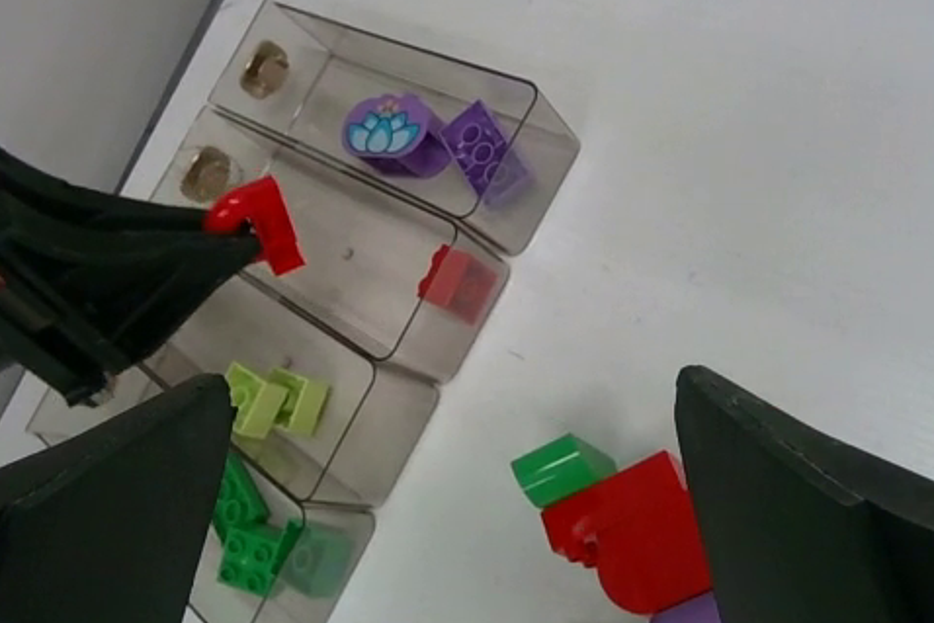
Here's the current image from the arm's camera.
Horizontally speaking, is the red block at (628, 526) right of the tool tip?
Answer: Yes.
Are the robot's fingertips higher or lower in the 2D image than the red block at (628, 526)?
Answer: Higher.
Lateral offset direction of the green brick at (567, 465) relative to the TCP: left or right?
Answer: Right.
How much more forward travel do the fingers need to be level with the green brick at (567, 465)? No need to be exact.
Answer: Approximately 7 cm.
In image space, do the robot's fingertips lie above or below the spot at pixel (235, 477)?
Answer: Above.
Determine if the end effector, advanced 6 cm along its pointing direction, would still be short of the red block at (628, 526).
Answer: No.
